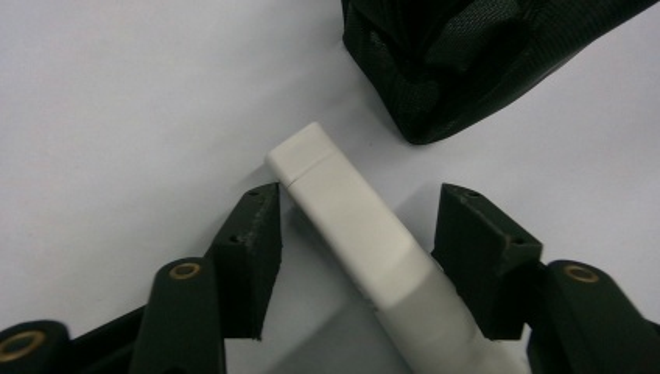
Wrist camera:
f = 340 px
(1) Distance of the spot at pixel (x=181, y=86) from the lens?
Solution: 4.9 in from the camera.
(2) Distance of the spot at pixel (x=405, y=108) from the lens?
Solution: 4.3 in from the camera.
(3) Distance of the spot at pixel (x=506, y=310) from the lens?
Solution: 2.6 in from the camera.
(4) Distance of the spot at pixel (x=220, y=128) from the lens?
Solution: 4.8 in from the camera.
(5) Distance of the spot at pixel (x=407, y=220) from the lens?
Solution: 4.5 in from the camera.
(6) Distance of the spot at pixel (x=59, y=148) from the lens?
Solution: 4.6 in from the camera.
